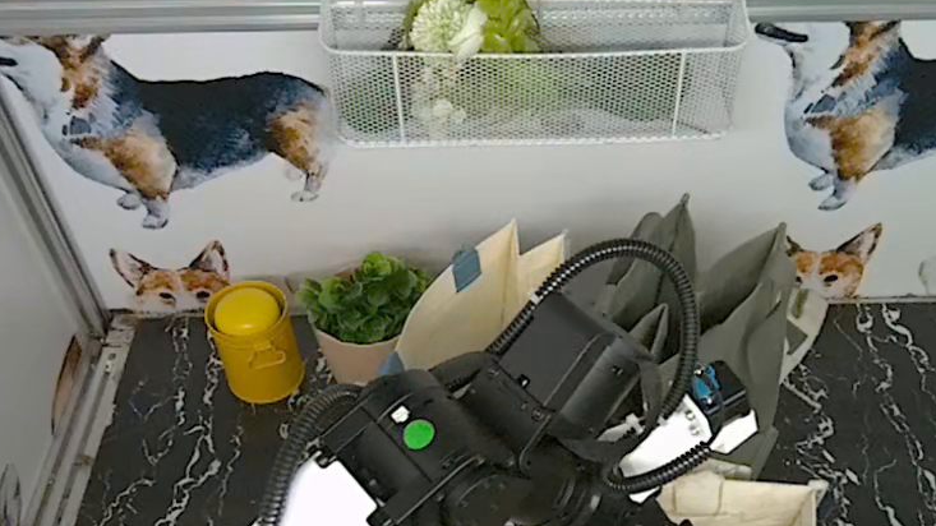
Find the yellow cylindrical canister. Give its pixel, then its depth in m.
(259, 351), 1.081 m
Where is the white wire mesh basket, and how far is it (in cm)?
(516, 70), 86.8 cm
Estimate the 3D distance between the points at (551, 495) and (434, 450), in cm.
10.7
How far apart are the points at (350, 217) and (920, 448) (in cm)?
72.7
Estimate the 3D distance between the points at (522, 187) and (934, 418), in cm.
56.2
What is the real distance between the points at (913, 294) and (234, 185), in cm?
89.2
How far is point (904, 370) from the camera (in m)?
1.183
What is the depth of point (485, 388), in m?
0.500
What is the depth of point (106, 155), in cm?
108.8
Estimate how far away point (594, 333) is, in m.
0.476
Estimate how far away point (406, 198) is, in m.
1.143
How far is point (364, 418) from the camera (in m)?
0.459
